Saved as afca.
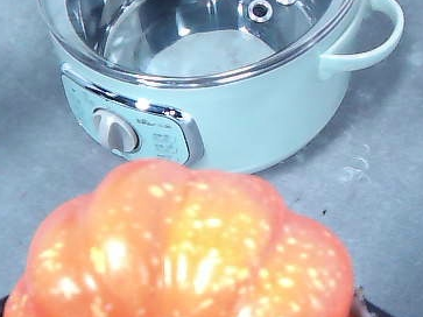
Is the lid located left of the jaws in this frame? No.
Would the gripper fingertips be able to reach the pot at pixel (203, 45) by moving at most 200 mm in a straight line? No.
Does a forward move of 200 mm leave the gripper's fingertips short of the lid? Yes.
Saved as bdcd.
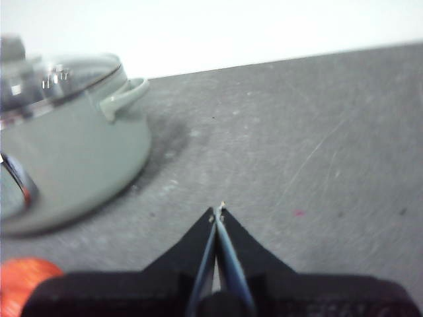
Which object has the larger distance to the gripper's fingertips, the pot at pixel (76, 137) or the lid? lid
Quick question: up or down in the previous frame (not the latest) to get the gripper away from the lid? down
